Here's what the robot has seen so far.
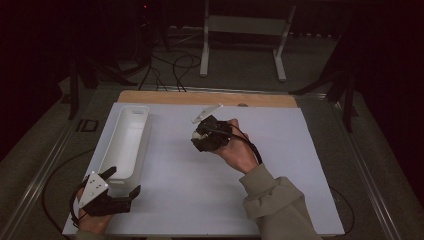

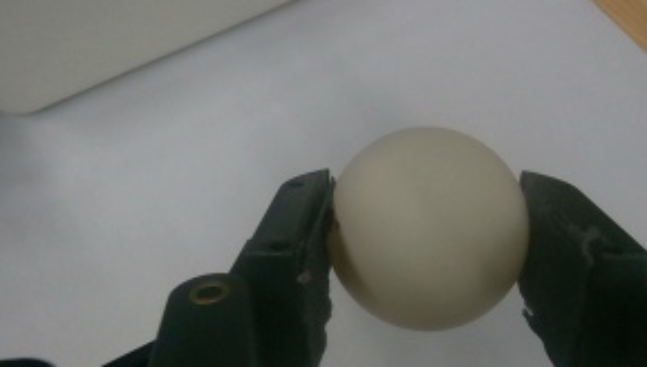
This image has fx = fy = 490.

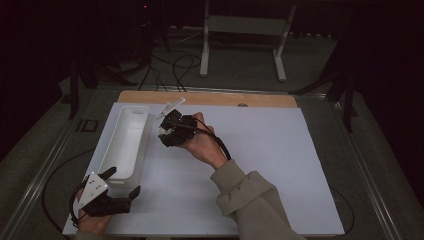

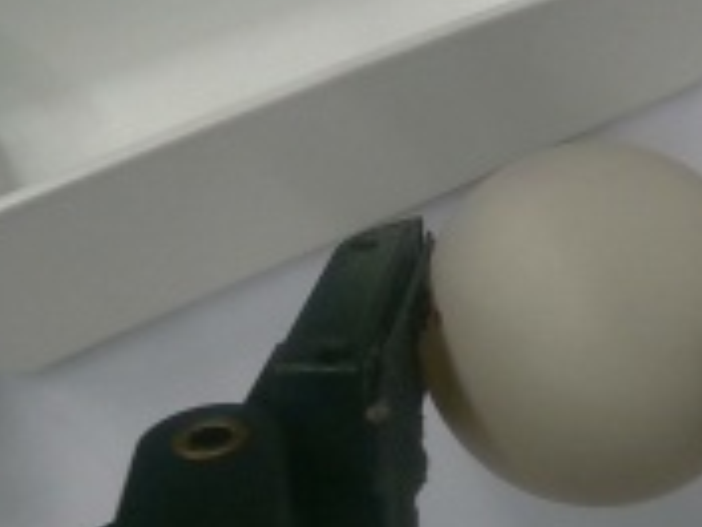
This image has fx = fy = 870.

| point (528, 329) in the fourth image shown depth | 85 mm |
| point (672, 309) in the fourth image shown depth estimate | 82 mm |
